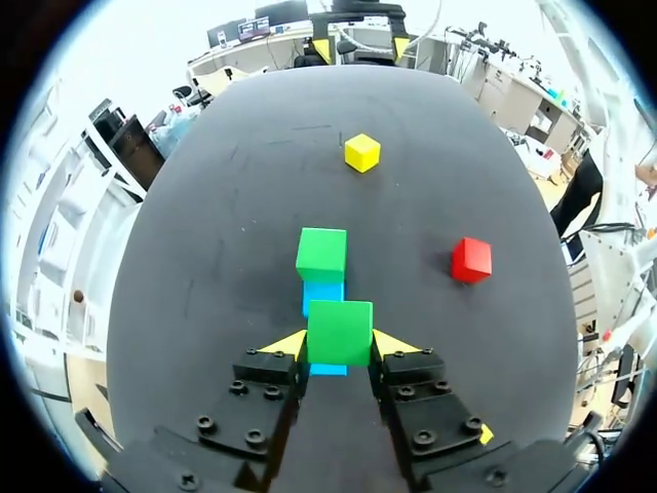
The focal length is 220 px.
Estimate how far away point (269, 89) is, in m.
0.385
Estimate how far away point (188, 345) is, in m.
0.166
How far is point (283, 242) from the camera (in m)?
0.211
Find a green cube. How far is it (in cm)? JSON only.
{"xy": [339, 327], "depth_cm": 9.2}
